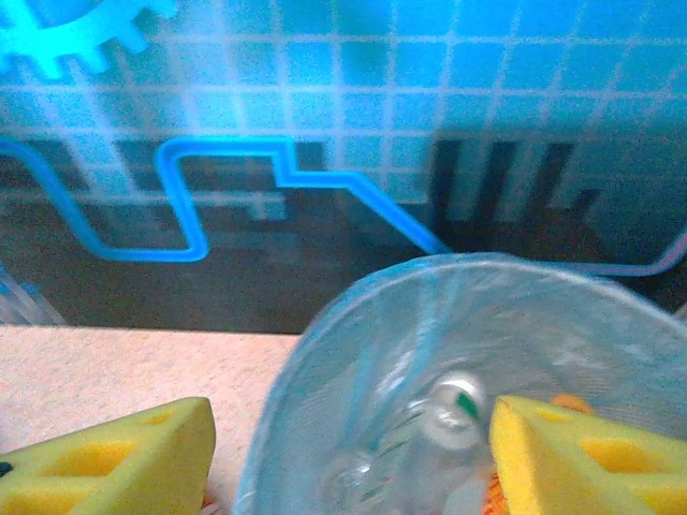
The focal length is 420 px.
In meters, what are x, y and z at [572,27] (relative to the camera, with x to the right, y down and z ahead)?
(0.141, -0.145, 0.258)

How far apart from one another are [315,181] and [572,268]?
0.276 meters

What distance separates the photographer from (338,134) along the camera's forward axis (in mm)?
326

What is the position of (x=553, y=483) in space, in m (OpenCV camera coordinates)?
(0.034, 0.036, 0.067)

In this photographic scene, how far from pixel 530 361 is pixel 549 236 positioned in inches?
5.57

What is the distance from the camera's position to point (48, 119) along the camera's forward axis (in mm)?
329

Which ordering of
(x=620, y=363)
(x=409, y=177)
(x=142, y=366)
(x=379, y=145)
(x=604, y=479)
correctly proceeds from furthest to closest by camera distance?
(x=142, y=366) → (x=409, y=177) → (x=379, y=145) → (x=620, y=363) → (x=604, y=479)

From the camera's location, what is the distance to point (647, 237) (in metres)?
0.387

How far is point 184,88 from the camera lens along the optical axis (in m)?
0.304

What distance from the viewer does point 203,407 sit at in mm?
87

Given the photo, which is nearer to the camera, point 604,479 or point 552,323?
point 604,479

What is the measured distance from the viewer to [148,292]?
0.497 metres

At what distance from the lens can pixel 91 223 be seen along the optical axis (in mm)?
416

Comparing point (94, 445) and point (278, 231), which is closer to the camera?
point (94, 445)

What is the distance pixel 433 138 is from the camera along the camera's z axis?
1.063ft

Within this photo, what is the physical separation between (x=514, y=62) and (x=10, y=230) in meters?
0.492

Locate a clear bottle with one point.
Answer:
(447, 413)

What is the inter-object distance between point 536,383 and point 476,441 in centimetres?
6.4
